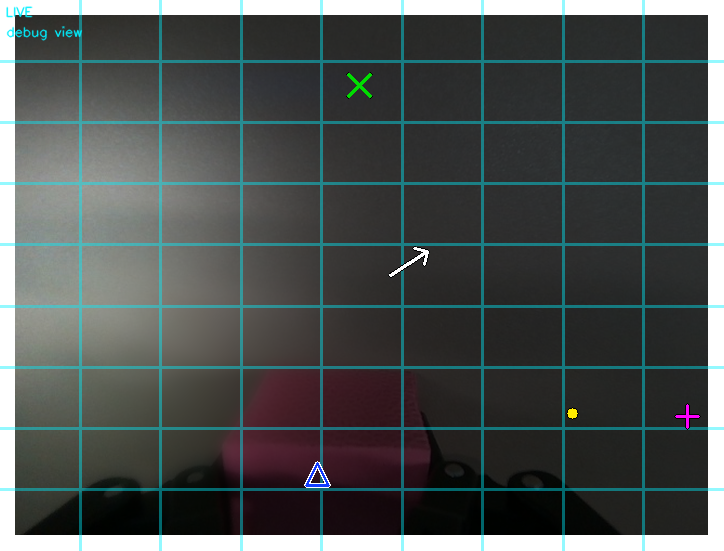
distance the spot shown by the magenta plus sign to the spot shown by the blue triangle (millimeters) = 163
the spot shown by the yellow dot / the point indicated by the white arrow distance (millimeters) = 93
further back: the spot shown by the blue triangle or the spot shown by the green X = spot shown by the green X
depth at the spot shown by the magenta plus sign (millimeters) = 176
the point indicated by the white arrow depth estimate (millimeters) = 163
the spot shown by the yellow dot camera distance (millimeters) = 175
